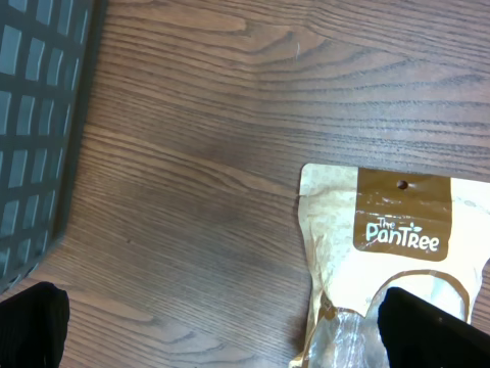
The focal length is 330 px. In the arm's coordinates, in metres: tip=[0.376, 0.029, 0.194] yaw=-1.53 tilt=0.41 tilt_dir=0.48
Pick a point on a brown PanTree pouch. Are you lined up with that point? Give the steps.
Brown PanTree pouch: pixel (405, 230)
Going straight down, the gripper lands at: (260, 205)
Gap right in the picture ≈ 0.110 m
Gap up in the picture ≈ -0.011 m
Picture right, in the arm's axes = (cos(yaw), sin(yaw)) = (cos(-1.53), sin(-1.53)) = (0.041, -0.999)
Picture up, in the arm's axes = (-sin(yaw), cos(yaw)) = (0.999, 0.041)
Move = gap right × picture right + gap up × picture up = 0.110 × (0.041, -0.999) + (-0.011) × (0.999, 0.041) = (-0.006, -0.110) m
New position = tip + move = (0.376, 0.029) + (-0.006, -0.110) = (0.370, -0.081) m
Distance to move = √((-0.006)² + (-0.110)²) = 0.110 m
Lined up (within 0.02 m)? 0.110 ≥ 0.02, so no
